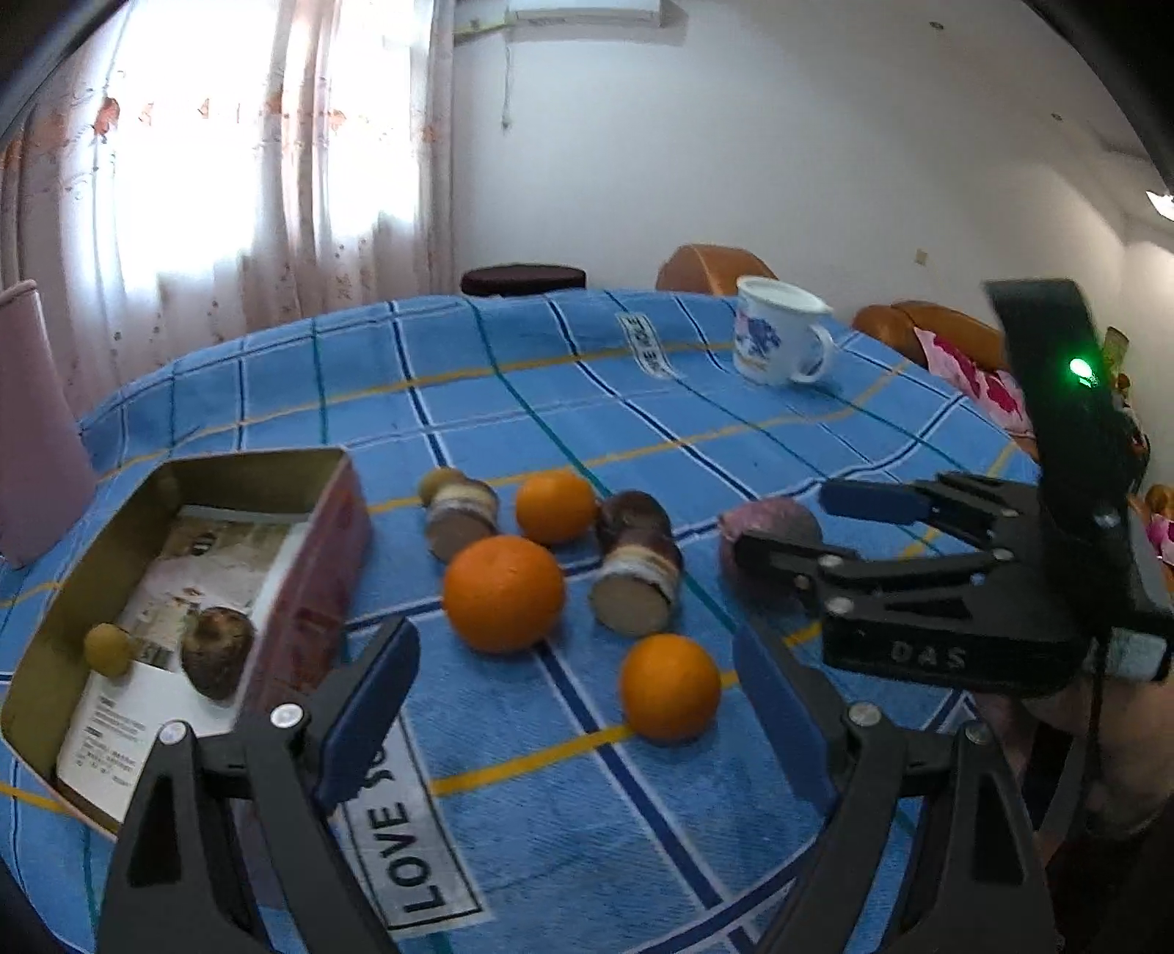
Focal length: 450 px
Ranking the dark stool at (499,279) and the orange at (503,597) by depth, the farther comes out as the dark stool.
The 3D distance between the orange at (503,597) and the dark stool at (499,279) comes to 2001 millimeters.
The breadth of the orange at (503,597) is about 45 millimeters.
